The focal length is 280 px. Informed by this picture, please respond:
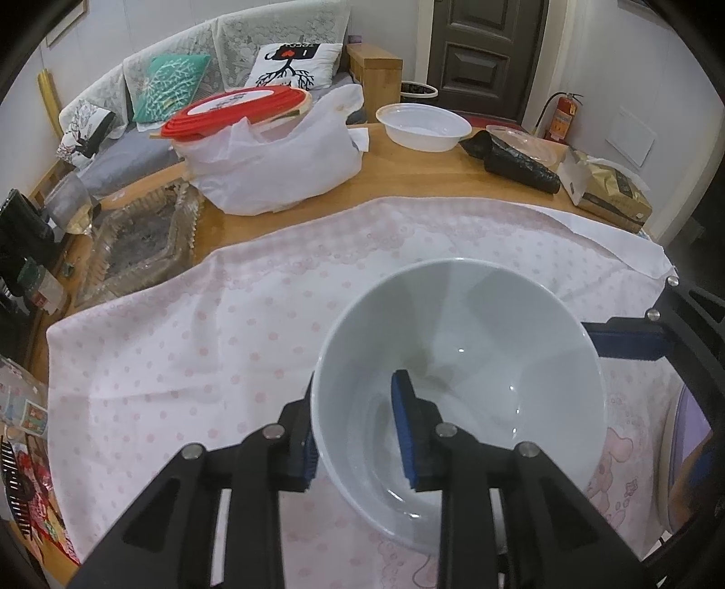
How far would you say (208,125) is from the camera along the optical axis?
0.180 m

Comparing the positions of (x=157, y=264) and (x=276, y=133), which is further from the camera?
(x=276, y=133)

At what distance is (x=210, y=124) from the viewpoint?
0.590 ft

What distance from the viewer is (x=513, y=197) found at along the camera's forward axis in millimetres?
294

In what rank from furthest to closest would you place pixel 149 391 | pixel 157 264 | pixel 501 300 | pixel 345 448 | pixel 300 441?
pixel 157 264 → pixel 149 391 → pixel 501 300 → pixel 345 448 → pixel 300 441

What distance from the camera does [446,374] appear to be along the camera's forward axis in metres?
0.144

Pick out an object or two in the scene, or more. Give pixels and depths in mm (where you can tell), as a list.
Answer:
- plate (675, 453)
- wooden table (408, 172): 309 mm
- red lid (235, 108): 187 mm
- pink dotted cloth (204, 344): 190 mm
- white plastic bowl (426, 124): 375 mm
- glass tray (141, 235)

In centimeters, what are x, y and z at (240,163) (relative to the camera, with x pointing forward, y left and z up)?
(20.1, 10.5, 12.4)

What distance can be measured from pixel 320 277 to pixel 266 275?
4.7cm

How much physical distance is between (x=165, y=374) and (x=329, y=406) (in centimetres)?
16.9

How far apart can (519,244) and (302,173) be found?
0.222m

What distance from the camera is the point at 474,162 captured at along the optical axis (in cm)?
32.9

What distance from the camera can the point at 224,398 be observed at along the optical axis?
0.559 feet

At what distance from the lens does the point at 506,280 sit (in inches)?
4.53

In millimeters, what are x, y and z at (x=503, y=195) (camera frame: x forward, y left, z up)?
(294, -177, 138)

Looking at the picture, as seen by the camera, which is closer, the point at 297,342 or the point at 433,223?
the point at 297,342

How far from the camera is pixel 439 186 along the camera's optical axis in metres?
0.296

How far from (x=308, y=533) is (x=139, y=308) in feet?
0.731
